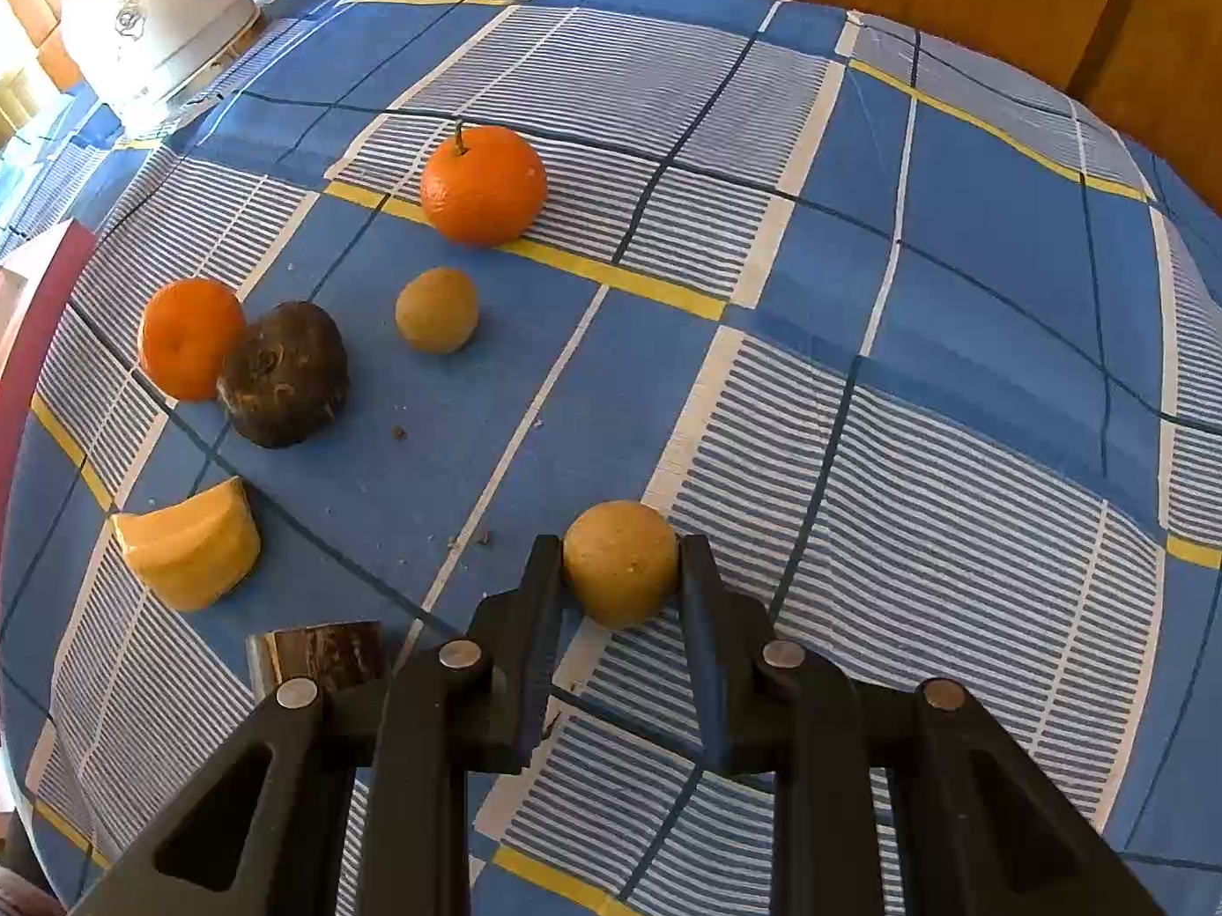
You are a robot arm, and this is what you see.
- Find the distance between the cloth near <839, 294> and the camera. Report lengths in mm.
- Roughly 149 millimeters from the viewpoint.
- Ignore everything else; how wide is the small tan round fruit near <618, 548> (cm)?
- 2.4 centimeters
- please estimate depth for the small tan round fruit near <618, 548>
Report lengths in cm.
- 10.8 centimeters or so.
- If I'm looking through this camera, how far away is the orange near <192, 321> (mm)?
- 130 millimeters from the camera.
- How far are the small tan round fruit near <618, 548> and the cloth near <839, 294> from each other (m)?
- About 0.099 meters, straight-line.
